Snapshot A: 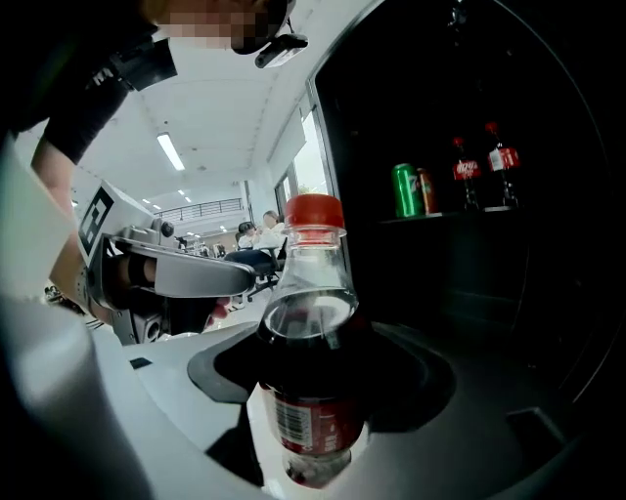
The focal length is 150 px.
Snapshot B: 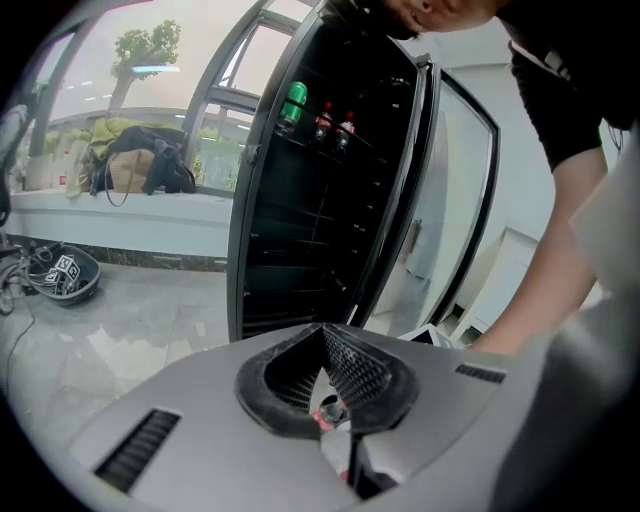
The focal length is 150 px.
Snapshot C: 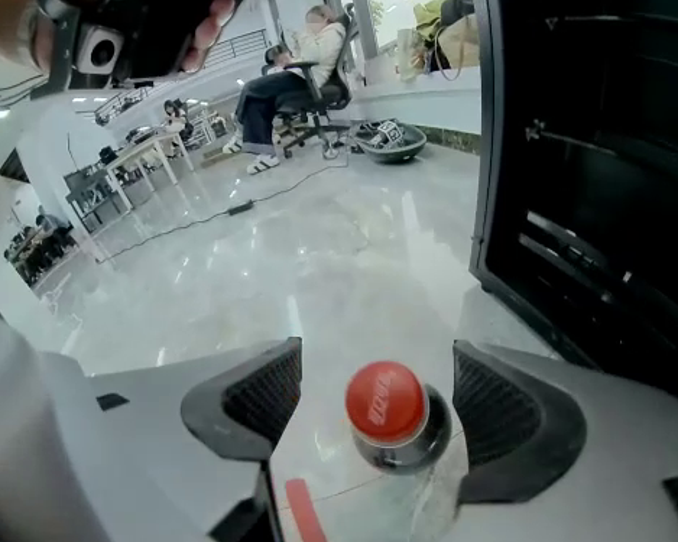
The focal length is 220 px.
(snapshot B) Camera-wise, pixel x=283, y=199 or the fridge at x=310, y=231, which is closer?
pixel x=283, y=199
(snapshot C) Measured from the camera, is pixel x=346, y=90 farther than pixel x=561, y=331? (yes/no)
yes
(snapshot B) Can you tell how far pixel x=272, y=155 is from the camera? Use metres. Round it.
0.4 metres
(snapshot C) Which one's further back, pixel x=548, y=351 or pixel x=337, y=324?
pixel x=337, y=324
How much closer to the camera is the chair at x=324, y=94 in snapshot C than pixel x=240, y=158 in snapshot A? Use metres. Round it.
1.8 metres
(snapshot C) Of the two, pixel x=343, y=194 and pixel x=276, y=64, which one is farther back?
pixel x=276, y=64
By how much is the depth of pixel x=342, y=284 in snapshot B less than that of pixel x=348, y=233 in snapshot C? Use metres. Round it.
0.1 metres
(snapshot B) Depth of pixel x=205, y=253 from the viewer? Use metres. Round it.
0.7 metres
